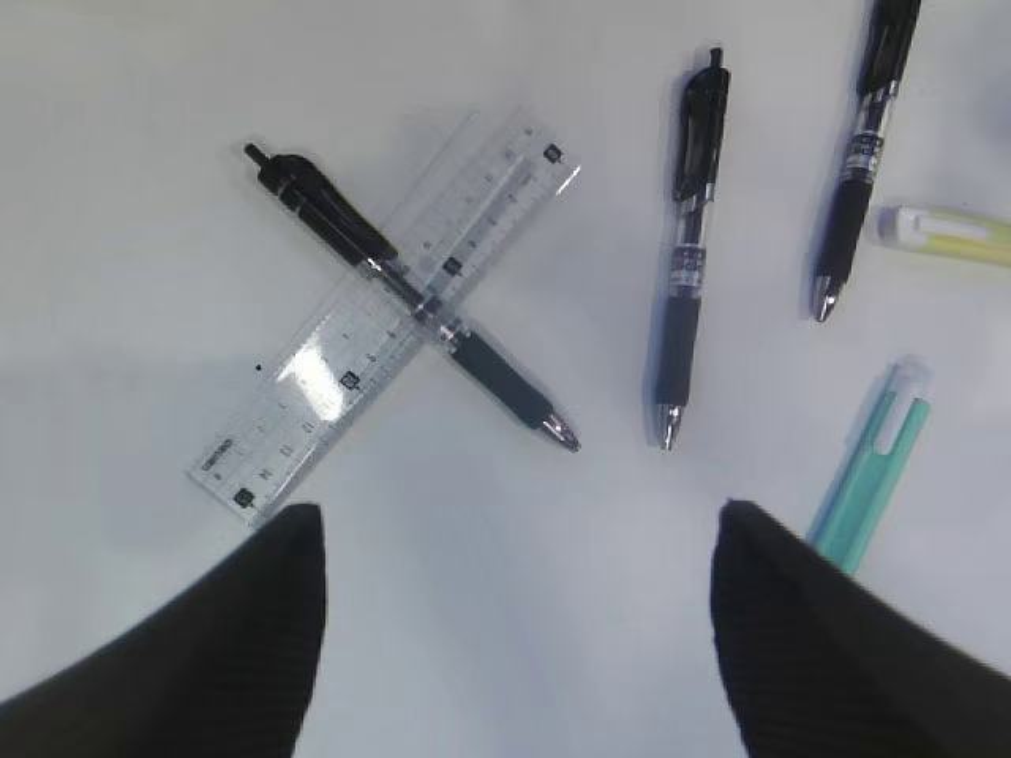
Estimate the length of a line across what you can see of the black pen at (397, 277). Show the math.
Real size ≈ 14.0 cm
Edge pixels: (270, 157), (578, 448)
Apparent size = √((578 − 270)² + (448 − 157)²) = 424 px
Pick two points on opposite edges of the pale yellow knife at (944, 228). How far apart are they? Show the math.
Real size ≈ 1.8 cm
Edge pixels: (940, 257), (948, 210)
Apparent size = √((948 − 940)² + (257 − 210)²) = 48 px
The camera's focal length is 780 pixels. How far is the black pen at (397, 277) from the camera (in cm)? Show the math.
Distance = focal length × real size ÷ apparent size = 780 × 14.0 ÷ 424 = 25.8 cm
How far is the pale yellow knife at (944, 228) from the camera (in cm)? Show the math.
Distance = focal length × real size ÷ apparent size = 780 × 1.8 ÷ 48 = 29.2 cm
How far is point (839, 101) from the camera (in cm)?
30.0
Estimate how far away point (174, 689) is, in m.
0.072
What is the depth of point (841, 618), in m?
0.085
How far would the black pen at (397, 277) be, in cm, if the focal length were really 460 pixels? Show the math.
Distance = focal length × real size ÷ apparent size = 460 × 14.0 ÷ 424 = 15.2 cm
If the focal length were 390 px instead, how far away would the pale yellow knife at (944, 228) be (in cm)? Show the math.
Distance = focal length × real size ÷ apparent size = 390 × 1.8 ÷ 48 = 14.6 cm
